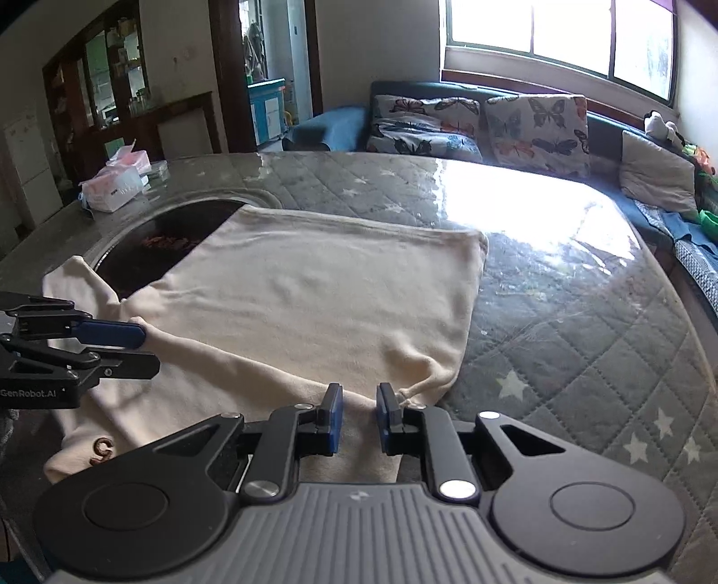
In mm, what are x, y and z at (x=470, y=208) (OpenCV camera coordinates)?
(134, -126, 376)

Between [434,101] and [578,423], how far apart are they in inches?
74.80

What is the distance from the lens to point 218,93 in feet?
6.552

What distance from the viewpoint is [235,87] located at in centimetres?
205.9

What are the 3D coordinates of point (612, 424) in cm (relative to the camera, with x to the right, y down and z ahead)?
(16.4, 7.3, 16.3)

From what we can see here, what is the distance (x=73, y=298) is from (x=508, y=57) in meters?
2.819

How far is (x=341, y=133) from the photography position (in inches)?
55.87

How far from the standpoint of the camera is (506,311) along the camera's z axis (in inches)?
9.62

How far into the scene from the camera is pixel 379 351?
211 mm

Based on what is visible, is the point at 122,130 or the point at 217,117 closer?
the point at 122,130

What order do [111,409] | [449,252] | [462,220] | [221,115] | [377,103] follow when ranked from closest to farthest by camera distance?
[111,409]
[449,252]
[462,220]
[377,103]
[221,115]

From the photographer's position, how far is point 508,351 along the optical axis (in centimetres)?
21.4

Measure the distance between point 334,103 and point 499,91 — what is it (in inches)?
41.69

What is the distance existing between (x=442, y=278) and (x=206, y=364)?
18.9cm

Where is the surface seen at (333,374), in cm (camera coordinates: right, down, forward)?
(-1.6, 3.7, 20.1)

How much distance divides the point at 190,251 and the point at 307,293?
0.598 ft

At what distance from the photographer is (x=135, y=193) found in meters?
0.500

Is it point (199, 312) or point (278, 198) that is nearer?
point (199, 312)

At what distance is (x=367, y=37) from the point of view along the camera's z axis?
1.539 metres

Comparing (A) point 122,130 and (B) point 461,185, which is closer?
(B) point 461,185

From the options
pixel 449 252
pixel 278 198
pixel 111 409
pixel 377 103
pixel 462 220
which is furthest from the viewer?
pixel 377 103

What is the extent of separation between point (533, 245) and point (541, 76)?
2543mm

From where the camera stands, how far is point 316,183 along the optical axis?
0.450 meters
